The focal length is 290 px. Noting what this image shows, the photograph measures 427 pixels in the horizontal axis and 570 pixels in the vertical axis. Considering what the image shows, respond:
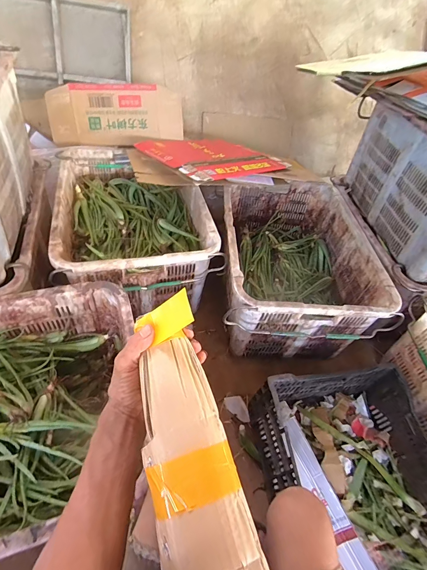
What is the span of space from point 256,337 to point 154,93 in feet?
3.124

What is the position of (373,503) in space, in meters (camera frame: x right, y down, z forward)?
(0.387, 0.528, 0.707)

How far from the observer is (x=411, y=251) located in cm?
88.2

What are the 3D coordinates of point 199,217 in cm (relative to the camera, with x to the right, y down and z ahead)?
(-4.7, -22.8, 98.9)

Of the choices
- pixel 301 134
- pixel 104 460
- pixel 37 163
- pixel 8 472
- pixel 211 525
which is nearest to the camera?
pixel 211 525

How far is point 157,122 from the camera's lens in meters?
1.122

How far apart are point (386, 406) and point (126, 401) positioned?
2.538ft

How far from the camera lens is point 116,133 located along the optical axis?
113.0cm

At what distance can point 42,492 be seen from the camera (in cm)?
49.2

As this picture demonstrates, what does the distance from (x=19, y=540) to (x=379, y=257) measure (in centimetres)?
105.3

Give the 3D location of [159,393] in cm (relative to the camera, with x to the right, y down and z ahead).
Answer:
(-5.9, 11.9, 32.1)

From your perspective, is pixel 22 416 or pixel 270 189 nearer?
pixel 22 416

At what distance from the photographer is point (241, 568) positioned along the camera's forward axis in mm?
254

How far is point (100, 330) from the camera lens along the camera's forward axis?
80.1 centimetres

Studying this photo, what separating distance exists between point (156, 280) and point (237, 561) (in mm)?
689

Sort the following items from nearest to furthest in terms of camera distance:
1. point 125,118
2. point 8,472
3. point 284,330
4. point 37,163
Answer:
point 8,472 < point 284,330 < point 37,163 < point 125,118

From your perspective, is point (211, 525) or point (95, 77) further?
point (95, 77)

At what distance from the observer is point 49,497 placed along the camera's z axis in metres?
0.489

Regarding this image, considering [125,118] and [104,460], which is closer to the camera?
[104,460]

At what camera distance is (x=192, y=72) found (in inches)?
51.15

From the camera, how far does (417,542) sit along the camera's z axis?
26.12 inches

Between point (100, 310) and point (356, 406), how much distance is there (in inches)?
31.50

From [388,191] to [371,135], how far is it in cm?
24.0
